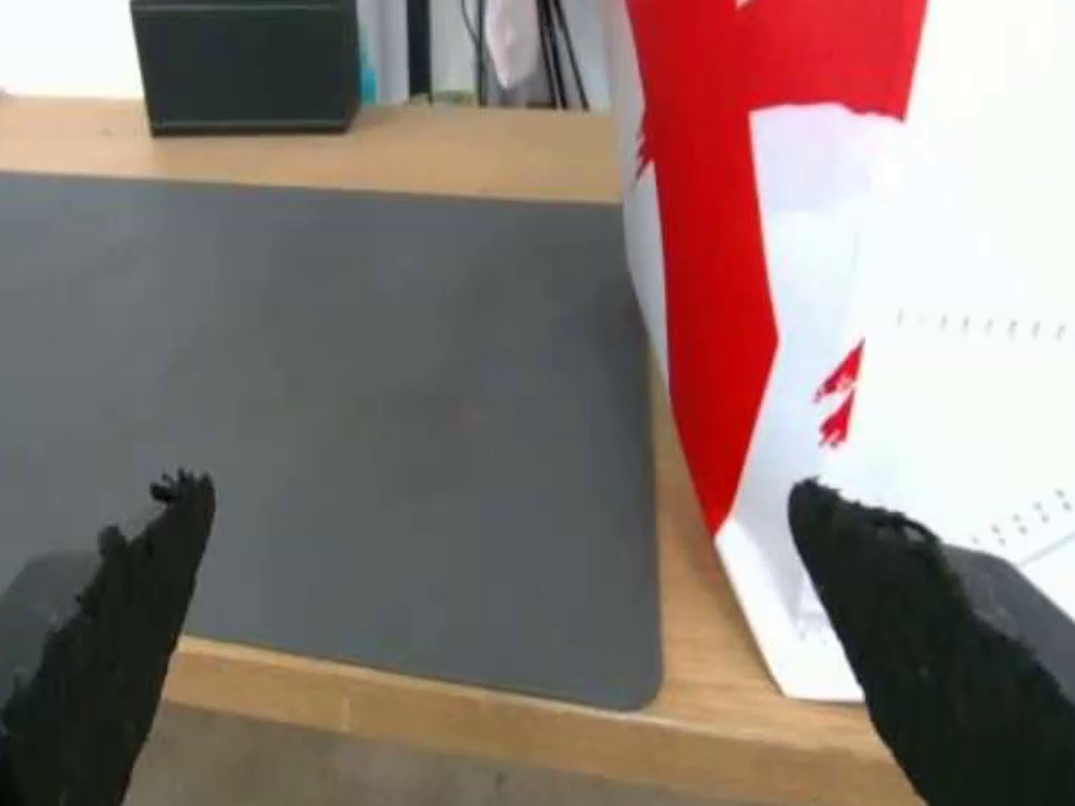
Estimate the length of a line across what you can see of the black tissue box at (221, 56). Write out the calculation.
Real span ~ 21.8 cm
Opposite edges: (138, 58), (357, 54)
Span in pixels = sqrt((357 - 138)**2 + (58 - 54)**2) = 219 px
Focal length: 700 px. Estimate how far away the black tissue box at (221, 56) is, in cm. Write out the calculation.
Depth = focal length * real span / span in pixels = 700 * 21.8 / 219 = 69.7 cm
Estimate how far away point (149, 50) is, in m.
0.68
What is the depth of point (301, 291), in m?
0.46
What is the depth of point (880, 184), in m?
0.18
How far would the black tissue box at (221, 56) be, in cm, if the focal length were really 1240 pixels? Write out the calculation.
Depth = focal length * real span / span in pixels = 1240 * 21.8 / 219 = 123.4 cm
